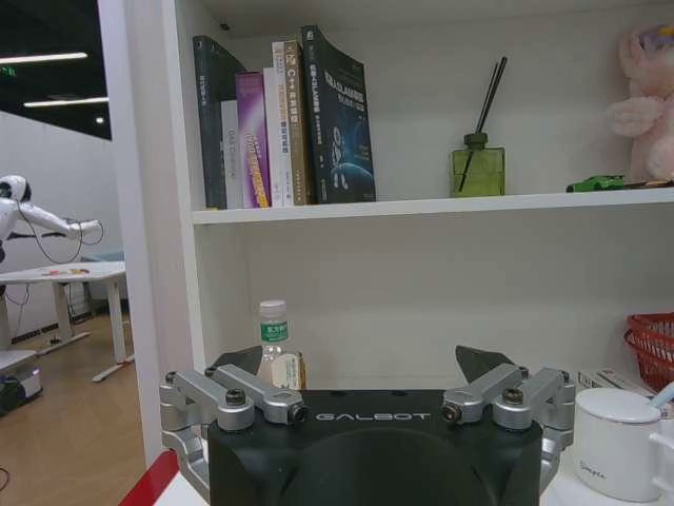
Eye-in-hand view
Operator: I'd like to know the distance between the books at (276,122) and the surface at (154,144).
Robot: The vector from the books at (276,122) to the surface at (154,144) has a length of 35.4 cm.
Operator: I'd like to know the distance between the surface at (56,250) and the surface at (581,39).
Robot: The vector from the surface at (56,250) to the surface at (581,39) has a length of 499.7 cm.
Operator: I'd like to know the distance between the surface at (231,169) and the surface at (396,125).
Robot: The vector from the surface at (231,169) to the surface at (396,125) has a length of 32.4 cm.
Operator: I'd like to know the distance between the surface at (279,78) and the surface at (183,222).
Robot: The vector from the surface at (279,78) to the surface at (183,222) has a length of 26.4 cm.
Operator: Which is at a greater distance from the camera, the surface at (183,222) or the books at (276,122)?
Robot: Of the surface at (183,222) and the books at (276,122), the camera is farther from the books at (276,122).
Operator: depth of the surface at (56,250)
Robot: The distance from the camera to the surface at (56,250) is 435.2 cm.
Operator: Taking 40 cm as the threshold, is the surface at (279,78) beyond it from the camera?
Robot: yes
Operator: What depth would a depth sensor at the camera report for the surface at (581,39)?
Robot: Looking through the camera, the surface at (581,39) is about 73.5 cm away.
